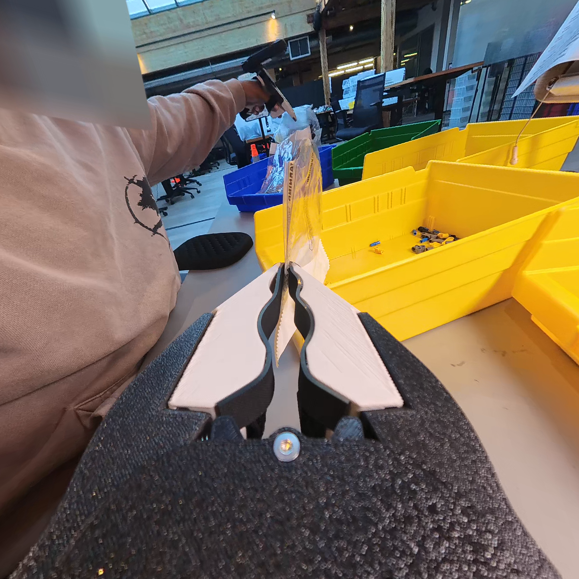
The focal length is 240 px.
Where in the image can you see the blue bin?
(247, 194)

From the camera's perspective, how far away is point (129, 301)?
27.5 centimetres

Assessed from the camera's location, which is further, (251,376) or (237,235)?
(237,235)

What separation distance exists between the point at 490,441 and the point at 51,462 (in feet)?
1.111

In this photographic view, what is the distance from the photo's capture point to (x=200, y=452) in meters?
0.050

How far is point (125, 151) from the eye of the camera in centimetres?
33.1

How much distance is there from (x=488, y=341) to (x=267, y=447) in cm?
24.7

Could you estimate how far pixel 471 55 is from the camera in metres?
4.268

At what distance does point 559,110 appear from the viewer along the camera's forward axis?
10.996 ft

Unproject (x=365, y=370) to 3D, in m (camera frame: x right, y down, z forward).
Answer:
(0.023, 0.024, 0.073)

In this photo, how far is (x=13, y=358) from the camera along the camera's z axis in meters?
0.173

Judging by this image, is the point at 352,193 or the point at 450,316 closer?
the point at 450,316

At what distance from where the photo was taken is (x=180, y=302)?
37.6 centimetres

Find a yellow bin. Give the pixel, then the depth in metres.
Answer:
[391,282], 0.174 metres

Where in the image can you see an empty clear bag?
[302,213]

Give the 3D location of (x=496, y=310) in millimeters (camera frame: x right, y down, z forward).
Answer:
(208, 21, 243)

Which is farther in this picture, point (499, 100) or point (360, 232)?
point (499, 100)

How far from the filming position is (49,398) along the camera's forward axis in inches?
7.93

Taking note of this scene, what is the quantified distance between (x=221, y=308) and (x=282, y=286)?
0.040 meters

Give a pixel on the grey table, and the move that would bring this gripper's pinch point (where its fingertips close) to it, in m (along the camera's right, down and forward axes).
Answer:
(469,391), offset (0.138, 0.093, 0.033)

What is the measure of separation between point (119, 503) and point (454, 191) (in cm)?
42.8
